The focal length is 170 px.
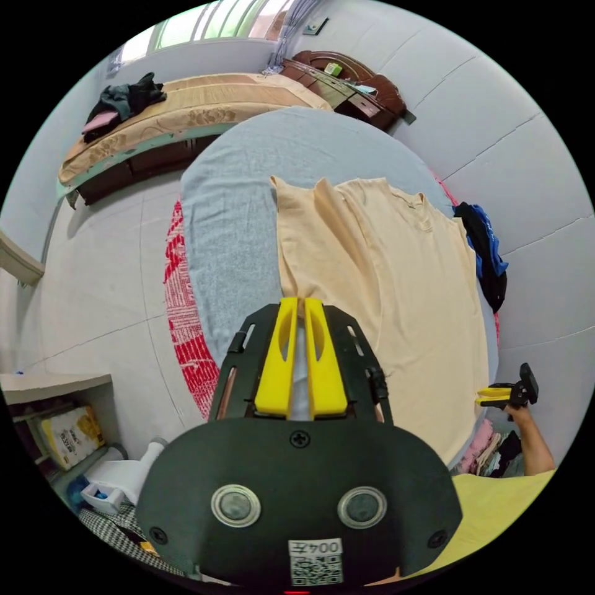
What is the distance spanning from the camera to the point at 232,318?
20.8cm

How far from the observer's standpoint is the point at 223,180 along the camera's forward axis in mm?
239

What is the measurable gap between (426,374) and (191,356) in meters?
0.43

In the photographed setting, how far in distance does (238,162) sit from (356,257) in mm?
288

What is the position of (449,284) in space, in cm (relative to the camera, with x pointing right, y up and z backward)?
(43.2, 5.6, -40.4)

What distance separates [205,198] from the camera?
22.3cm

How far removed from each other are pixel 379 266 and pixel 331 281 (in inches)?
4.51

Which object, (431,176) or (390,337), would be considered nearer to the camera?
(390,337)

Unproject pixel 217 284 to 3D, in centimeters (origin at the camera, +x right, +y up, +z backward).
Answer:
(-10.9, 2.6, -21.0)

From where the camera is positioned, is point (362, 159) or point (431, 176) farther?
point (431, 176)

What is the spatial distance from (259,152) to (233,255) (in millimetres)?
255

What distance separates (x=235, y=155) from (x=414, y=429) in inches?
26.36

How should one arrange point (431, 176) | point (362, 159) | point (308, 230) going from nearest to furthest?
point (308, 230), point (362, 159), point (431, 176)

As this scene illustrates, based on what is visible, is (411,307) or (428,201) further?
(428,201)

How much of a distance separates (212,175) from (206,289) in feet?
0.69

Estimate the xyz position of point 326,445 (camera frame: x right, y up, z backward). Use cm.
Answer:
(0.8, -4.4, -4.4)

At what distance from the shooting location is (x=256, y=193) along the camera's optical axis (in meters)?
0.26

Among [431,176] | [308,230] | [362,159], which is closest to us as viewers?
[308,230]

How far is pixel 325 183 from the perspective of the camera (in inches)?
10.83

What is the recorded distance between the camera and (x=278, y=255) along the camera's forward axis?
0.24m

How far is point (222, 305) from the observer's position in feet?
0.68

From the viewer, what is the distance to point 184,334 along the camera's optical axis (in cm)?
18.8

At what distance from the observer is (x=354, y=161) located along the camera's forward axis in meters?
0.38
